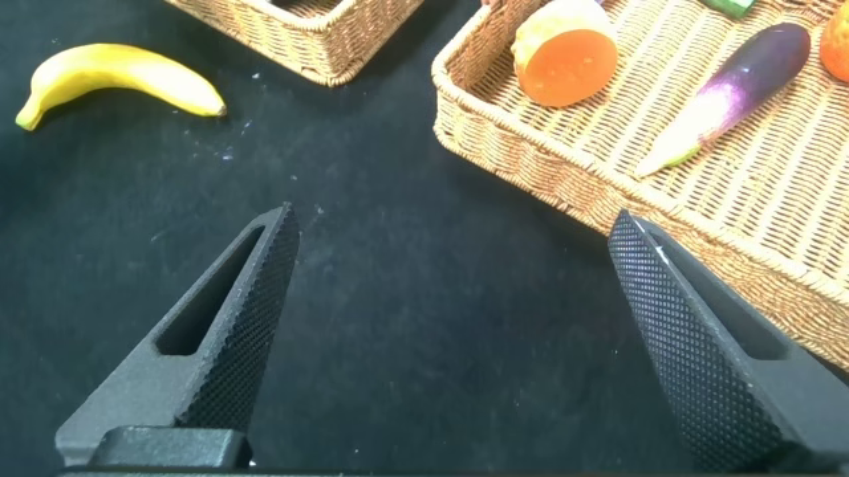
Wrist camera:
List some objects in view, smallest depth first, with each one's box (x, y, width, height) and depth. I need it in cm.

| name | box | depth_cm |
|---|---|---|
| orange cut vegetable | [512, 0, 106, 107] | 31.4 |
| wicker basket | [432, 0, 417, 368] | 31.7 |
| purple eggplant | [634, 23, 177, 155] | 31.9 |
| wicker basket | [166, 0, 257, 86] | 35.2 |
| yellow banana | [16, 44, 211, 87] | 37.9 |

